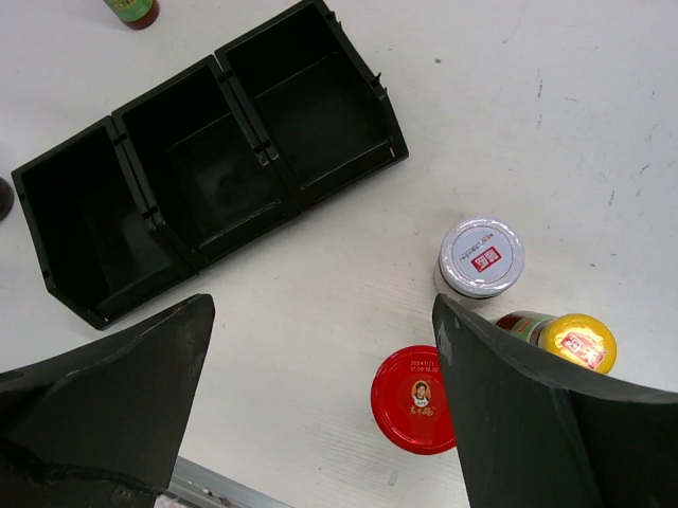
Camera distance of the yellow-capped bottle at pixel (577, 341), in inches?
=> 7.8 inches, roughly.
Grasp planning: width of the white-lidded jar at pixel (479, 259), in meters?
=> About 0.061 meters.
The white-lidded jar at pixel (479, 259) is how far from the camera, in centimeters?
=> The white-lidded jar at pixel (479, 259) sits about 30.7 centimeters away.
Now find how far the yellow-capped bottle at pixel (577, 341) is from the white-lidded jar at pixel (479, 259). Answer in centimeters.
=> Roughly 11.7 centimeters.
